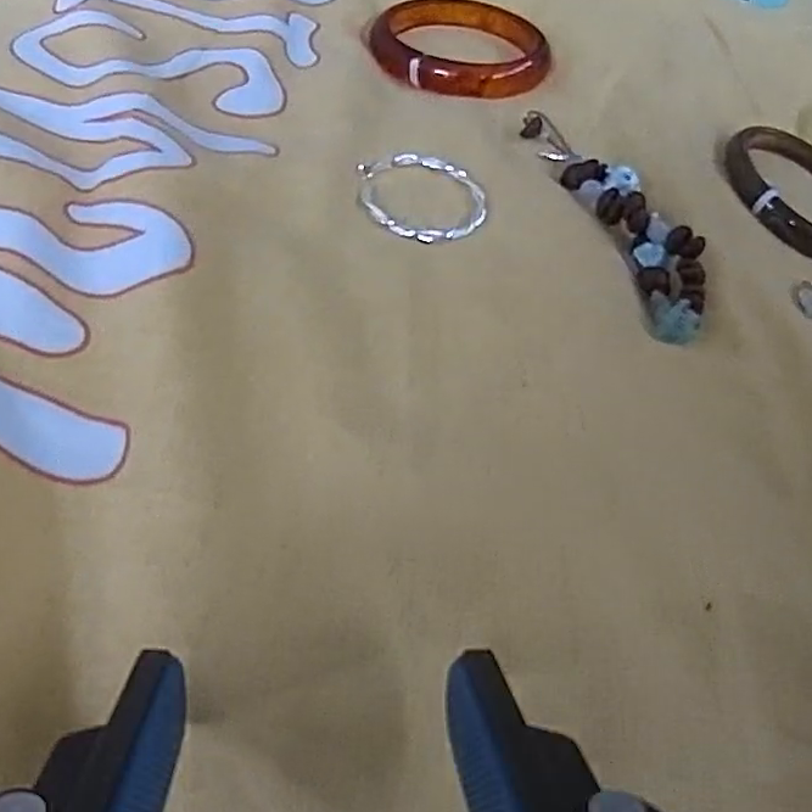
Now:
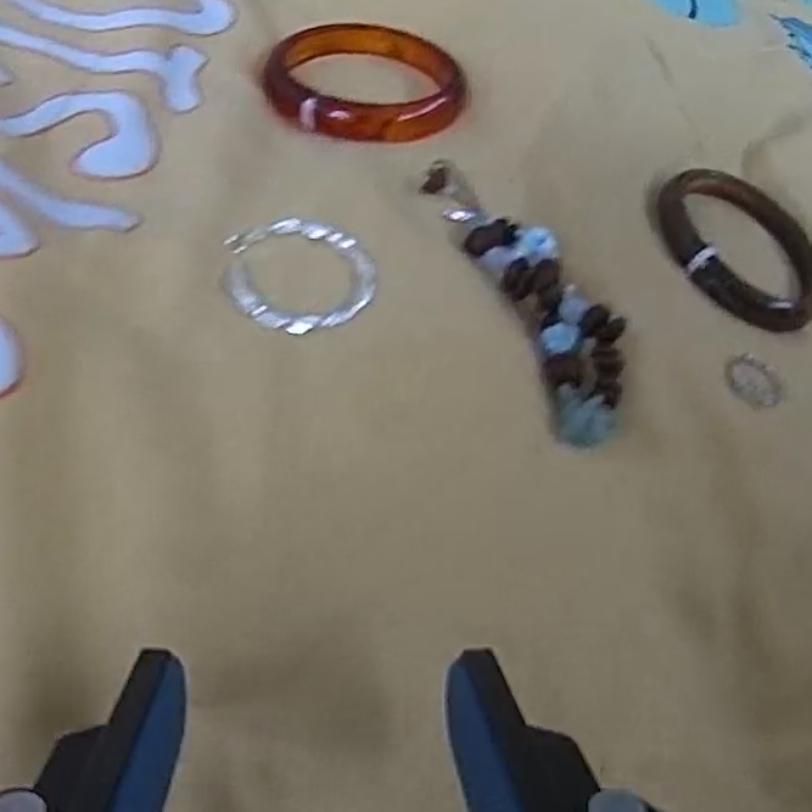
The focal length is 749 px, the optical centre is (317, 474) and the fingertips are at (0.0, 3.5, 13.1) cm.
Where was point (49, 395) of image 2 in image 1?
[219, 276]
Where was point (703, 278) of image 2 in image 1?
[767, 216]
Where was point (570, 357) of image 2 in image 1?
[659, 269]
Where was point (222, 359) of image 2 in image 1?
[365, 257]
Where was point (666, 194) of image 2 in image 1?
[730, 146]
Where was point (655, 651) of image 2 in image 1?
[748, 509]
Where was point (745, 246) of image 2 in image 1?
[803, 192]
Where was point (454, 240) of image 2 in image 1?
[552, 175]
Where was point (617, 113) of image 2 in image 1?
[682, 79]
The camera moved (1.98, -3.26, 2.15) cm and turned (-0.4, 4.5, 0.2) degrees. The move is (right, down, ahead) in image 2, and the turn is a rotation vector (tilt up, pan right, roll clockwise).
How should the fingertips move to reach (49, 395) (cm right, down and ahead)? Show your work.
Match in image 1: (219, 276)
Lens distortion: small
Without the rotation = (219, 276) rotated by (0.4, -4.5, -0.2) degrees = (157, 268)
Parallax in y = 268 - 395 = -127 px
Pixels from centre = 268 - 474 = -206 px
Depth = (focal length * move down - pixels from centre * move ahead) / parallax = (749 * (-3.26) - (-206) * 2.15) / (-127) = (-2441.74 - (-442.9)) / (-127) = -1998.84 / (-127) = 15.7 cm
Right of the camera: about -5.9 cm
Down from the camera: about -1.7 cm
Offset = (right, down, depth) - fingertips = (-5.9, -1.7, 15.7) - (0.0, 3.5, 13.1) = (-5.9, -5.2, 2.6) cm
Between the fingers? no
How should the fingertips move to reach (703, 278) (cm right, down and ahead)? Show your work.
Match in image 1: (767, 216)
Lens distortion: too large to triangulate
Estimated depth: about 22.2 cm
Right of the camera: about 13.0 cm
Down from the camera: about -6.6 cm
Offset = (right, down, depth) - fingertips = (13.0, -6.6, 22.2) - (0.0, 3.5, 13.1) = (13.0, -10.1, 9.1) cm
Between the fingers? no
